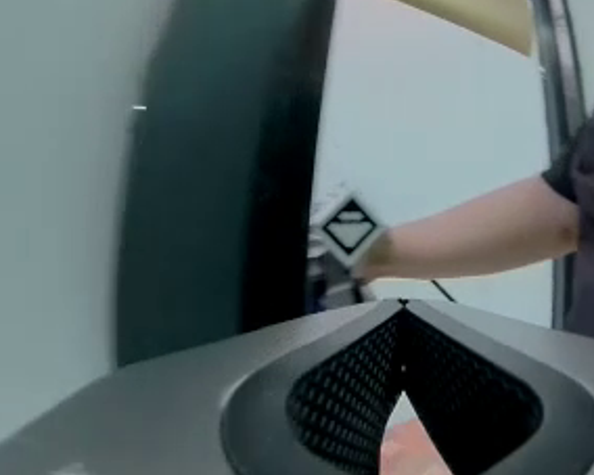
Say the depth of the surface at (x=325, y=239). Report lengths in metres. 0.341
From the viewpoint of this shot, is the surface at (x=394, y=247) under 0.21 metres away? No.
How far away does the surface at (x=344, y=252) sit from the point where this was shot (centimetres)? 35.0
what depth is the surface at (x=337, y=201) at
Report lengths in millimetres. 339
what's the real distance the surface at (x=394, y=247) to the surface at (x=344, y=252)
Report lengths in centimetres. 7.0
